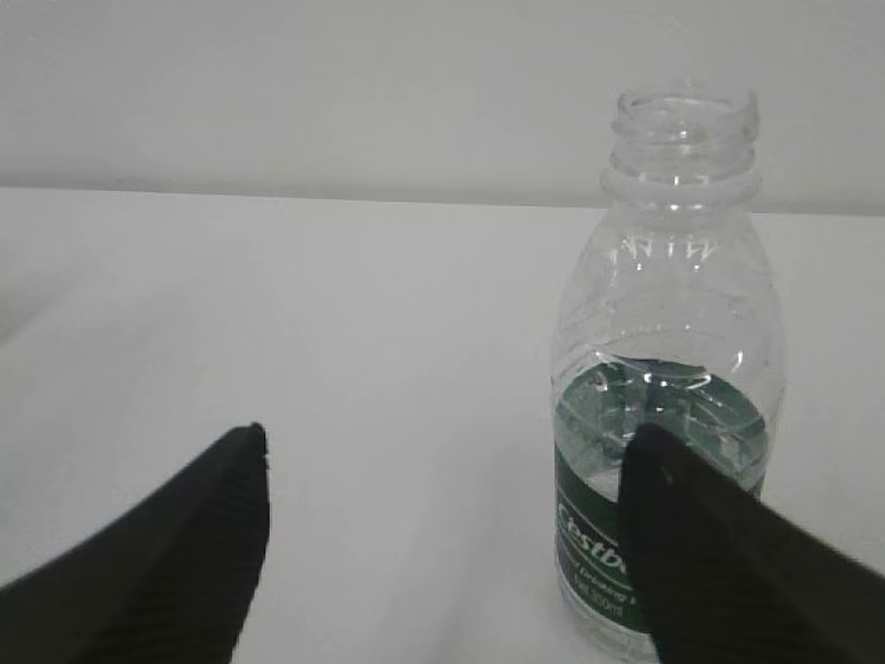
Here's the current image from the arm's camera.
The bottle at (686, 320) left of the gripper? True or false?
False
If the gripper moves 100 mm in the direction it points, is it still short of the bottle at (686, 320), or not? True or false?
True
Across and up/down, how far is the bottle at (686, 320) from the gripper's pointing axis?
Right: 134 mm, then down: 81 mm
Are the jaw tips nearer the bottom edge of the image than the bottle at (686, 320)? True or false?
True
